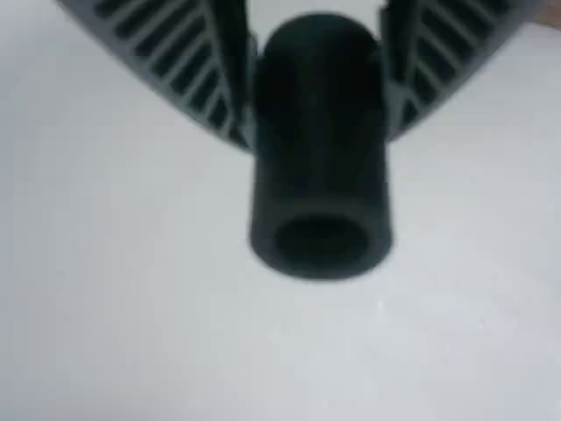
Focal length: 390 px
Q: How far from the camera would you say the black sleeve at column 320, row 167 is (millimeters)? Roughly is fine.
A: about 81 mm
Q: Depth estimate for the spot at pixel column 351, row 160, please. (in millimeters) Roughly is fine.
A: about 82 mm
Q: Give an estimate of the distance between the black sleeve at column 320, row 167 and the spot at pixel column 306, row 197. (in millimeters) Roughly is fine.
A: about 7 mm
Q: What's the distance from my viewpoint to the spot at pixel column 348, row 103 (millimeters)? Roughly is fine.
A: about 87 mm
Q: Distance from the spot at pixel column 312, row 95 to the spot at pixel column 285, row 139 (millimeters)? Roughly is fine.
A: about 11 mm
